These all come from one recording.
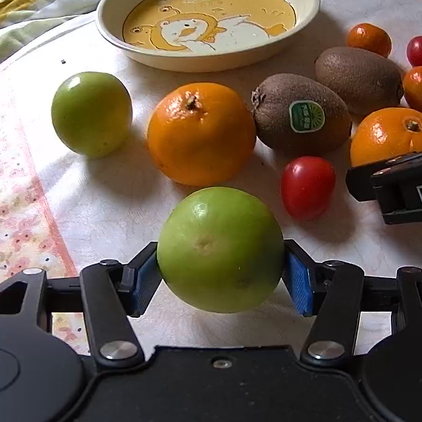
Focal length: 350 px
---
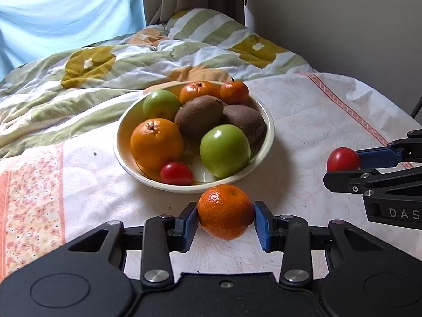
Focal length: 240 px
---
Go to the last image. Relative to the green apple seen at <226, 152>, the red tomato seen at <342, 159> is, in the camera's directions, 10.0 cm right, 0.6 cm down and 4.7 cm back.
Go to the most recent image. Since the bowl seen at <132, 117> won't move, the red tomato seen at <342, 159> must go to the left in the image to meet it.
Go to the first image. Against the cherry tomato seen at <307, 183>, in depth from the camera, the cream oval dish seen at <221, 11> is farther.
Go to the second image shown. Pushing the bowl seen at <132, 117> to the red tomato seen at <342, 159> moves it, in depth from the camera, closer
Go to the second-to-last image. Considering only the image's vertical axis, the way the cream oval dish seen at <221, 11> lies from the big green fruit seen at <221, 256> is up.
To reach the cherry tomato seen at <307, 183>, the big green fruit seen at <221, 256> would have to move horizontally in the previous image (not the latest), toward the right.
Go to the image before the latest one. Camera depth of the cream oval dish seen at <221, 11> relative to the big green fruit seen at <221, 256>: farther.
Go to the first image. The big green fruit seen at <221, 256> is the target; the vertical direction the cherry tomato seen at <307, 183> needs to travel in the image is down.
